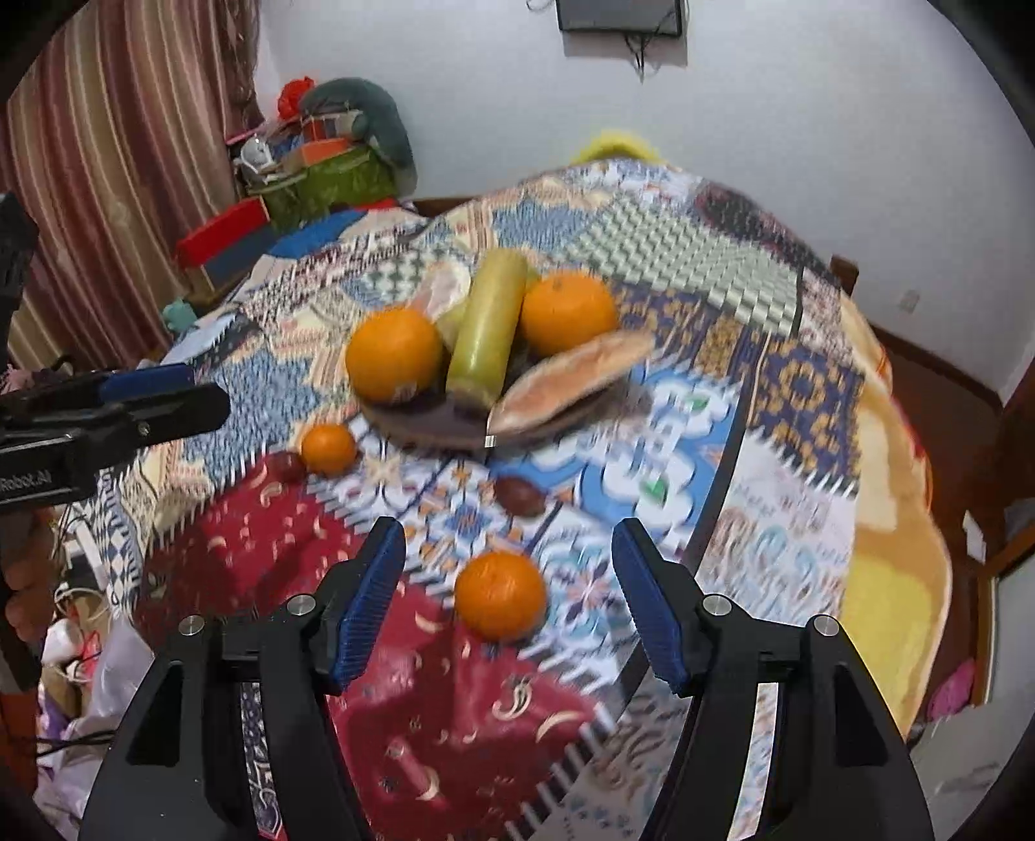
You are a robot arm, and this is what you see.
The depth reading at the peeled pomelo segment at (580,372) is 22 cm.
